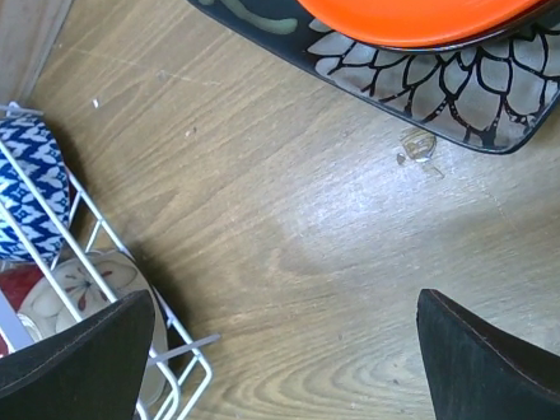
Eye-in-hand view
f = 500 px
- How far is the surface at (499, 112) from me, looking through this camera? Use cm. Reply in plain English.
- The camera sees the surface at (499, 112) at a depth of 17.1 cm.
- is the surface at (446, 374) behind the surface at (460, 87) depth-wise
- Nope
- Quick one: depth of the surface at (456, 183)? Use cm. Reply in plain English.
- The surface at (456, 183) has a depth from the camera of 20.8 cm.
- Estimate the distance from the camera to the surface at (276, 345). Use cm. Reply in plain English.
- The distance from the camera to the surface at (276, 345) comes out to 28.5 cm.
- What's the camera depth reading for the surface at (113, 50)? Use cm. Reply in plain English.
- From the lens, the surface at (113, 50) is about 33.8 cm away.
